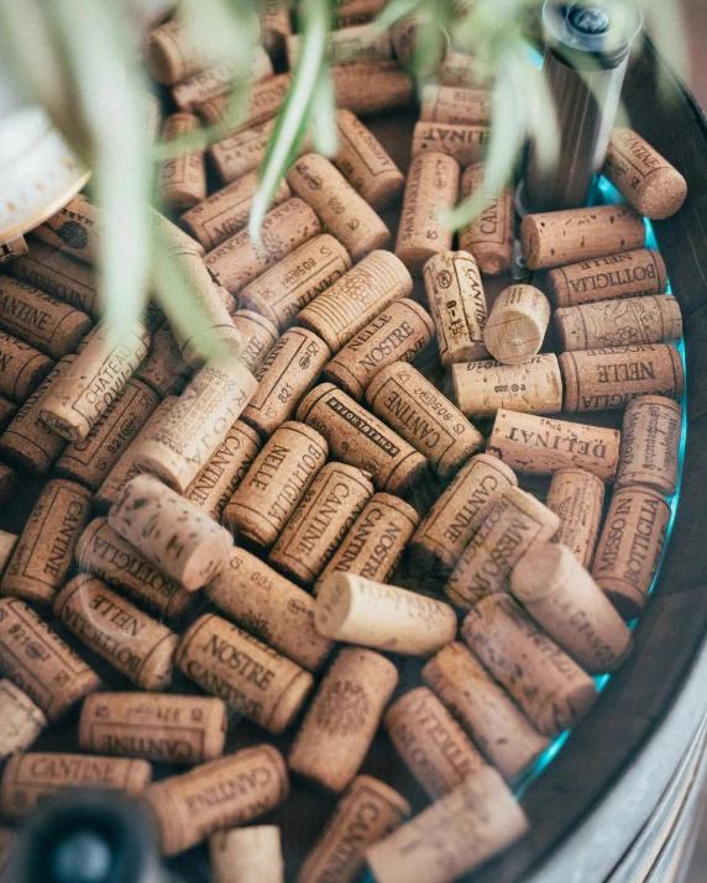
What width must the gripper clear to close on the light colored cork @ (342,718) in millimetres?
approx. 21 mm
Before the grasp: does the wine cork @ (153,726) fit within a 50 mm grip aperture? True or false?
true
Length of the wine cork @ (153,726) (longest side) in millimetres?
approx. 42 mm
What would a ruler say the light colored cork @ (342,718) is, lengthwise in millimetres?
approx. 41 mm
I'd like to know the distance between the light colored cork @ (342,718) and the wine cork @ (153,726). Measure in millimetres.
approx. 55 mm
